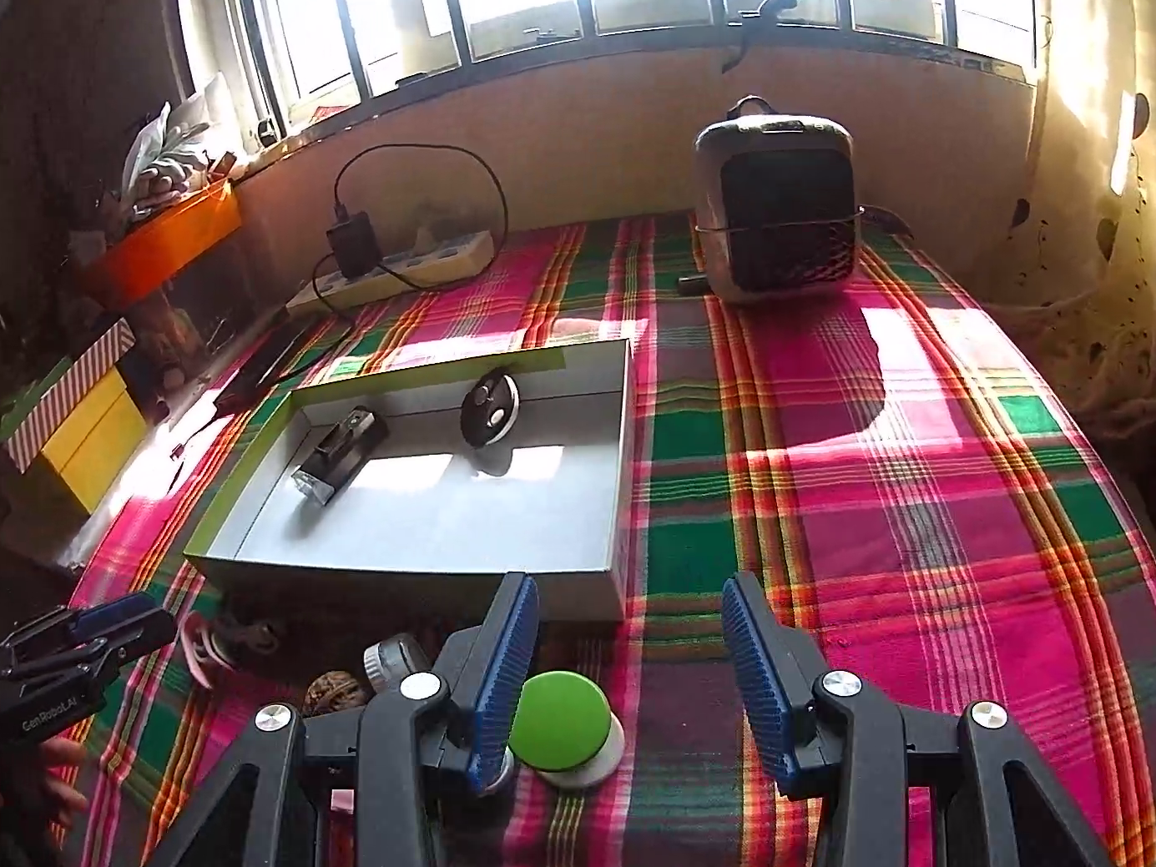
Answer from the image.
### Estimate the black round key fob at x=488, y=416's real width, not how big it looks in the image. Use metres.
0.043 m.

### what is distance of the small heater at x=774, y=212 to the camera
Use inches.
11.7 in.

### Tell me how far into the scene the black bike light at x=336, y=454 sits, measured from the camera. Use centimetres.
26.9 cm.

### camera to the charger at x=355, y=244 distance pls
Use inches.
18.8 in.

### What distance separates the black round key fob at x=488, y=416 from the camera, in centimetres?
27.1 cm.

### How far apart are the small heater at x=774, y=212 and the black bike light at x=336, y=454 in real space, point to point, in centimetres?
31.2 cm.

